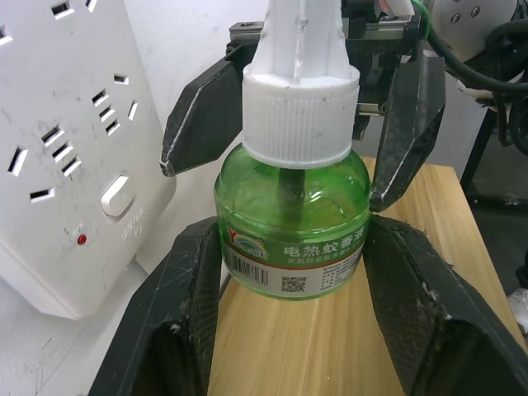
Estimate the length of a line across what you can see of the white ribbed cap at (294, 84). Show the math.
Actual span ≈ 2.4 cm
Endpoints: (243, 84), (358, 84)
Span in pixels = 358 − 243 = 115 px
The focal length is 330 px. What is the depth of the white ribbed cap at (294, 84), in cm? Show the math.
Depth = focal length × actual span ÷ span in pixels = 330 × 2.4 ÷ 115 = 6.9 cm
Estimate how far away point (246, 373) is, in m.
0.286
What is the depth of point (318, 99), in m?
0.064
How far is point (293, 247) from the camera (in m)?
0.075
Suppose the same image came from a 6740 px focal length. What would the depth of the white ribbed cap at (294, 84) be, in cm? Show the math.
Depth = focal length × actual span ÷ span in pixels = 6740 × 2.4 ÷ 115 = 140.7 cm
